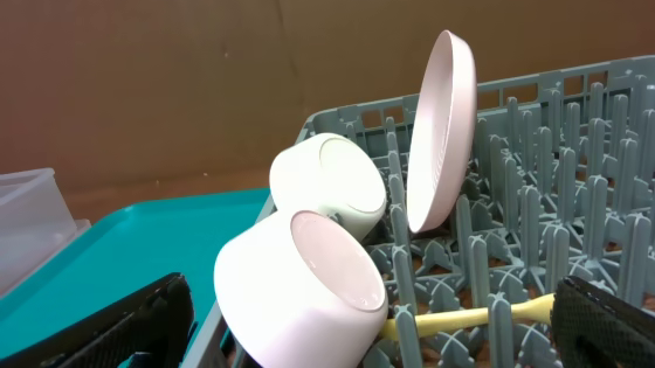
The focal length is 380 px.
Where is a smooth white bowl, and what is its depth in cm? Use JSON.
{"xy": [297, 279], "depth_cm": 20.5}
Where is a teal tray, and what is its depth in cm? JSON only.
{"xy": [161, 237], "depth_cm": 50.5}
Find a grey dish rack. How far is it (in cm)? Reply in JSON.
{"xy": [604, 199], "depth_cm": 29.5}
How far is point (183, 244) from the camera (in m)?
0.479
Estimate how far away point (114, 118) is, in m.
0.653
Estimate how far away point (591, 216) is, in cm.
30.6
